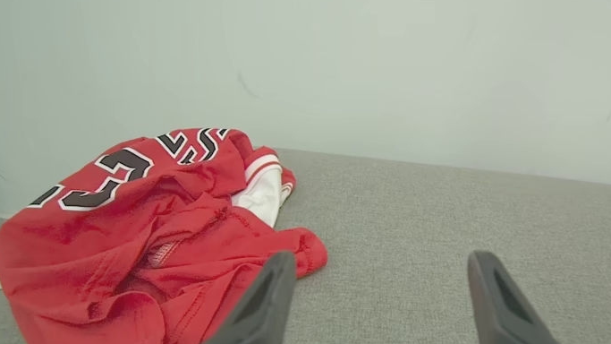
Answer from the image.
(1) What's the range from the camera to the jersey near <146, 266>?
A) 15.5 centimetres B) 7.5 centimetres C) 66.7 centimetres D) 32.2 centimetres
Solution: D) 32.2 centimetres
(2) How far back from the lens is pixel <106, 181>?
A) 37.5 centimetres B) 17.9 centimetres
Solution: A) 37.5 centimetres
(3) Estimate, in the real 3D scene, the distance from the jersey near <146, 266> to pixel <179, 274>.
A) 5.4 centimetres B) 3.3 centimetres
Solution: B) 3.3 centimetres
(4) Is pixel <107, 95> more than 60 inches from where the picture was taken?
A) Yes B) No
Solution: B) No
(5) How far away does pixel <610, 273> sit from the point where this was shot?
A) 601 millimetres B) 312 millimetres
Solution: B) 312 millimetres
